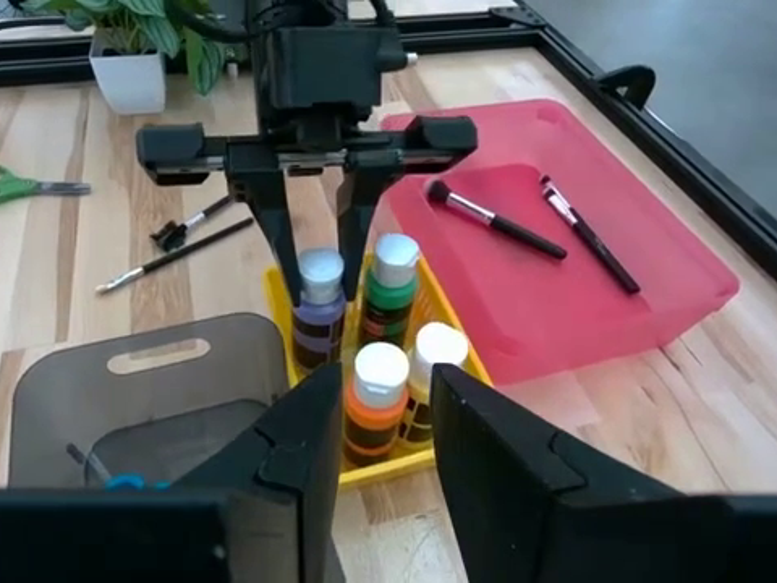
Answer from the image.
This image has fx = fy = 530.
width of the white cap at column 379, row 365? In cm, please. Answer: 2.5 cm
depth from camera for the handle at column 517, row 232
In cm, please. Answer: 46.4 cm
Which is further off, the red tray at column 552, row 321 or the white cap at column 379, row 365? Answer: the red tray
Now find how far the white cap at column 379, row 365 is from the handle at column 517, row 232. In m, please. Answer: 0.261 m
